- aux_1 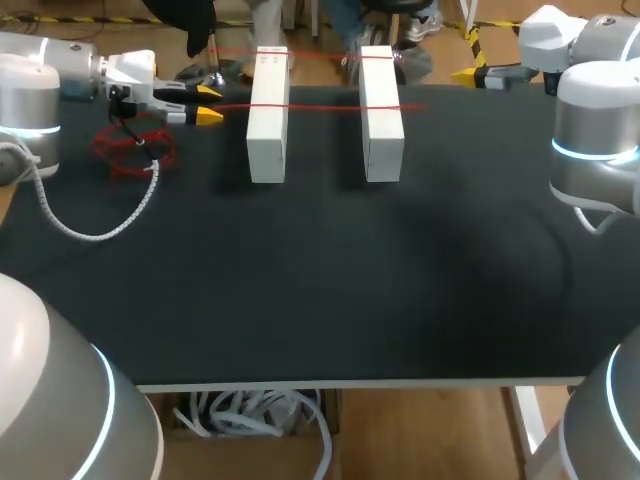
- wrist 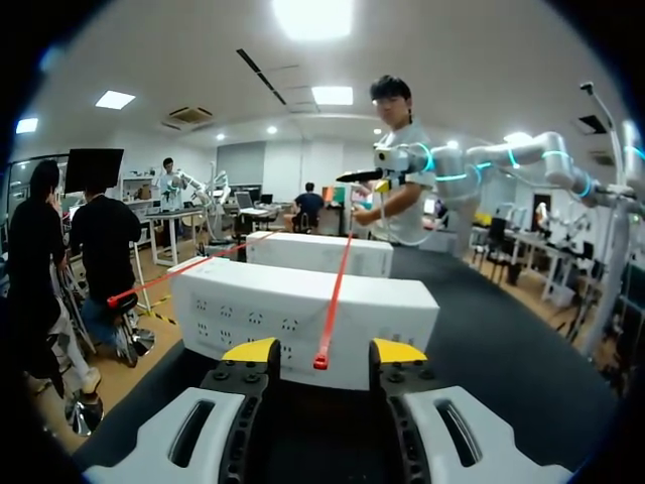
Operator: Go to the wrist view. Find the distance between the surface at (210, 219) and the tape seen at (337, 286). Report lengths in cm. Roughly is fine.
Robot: 297 cm.
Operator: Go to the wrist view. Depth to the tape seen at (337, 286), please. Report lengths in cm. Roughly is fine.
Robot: 18 cm.
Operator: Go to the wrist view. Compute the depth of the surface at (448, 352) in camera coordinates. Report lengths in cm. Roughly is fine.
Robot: 25 cm.
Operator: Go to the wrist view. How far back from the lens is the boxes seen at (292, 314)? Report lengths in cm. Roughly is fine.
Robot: 18 cm.
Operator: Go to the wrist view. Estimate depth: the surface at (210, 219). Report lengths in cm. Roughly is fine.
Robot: 262 cm.
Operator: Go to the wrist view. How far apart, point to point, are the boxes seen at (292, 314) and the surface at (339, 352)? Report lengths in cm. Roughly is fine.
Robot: 6 cm.
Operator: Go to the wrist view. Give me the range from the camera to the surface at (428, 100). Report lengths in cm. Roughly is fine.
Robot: 239 cm.
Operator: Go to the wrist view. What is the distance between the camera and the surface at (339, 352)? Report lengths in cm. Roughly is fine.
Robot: 18 cm.
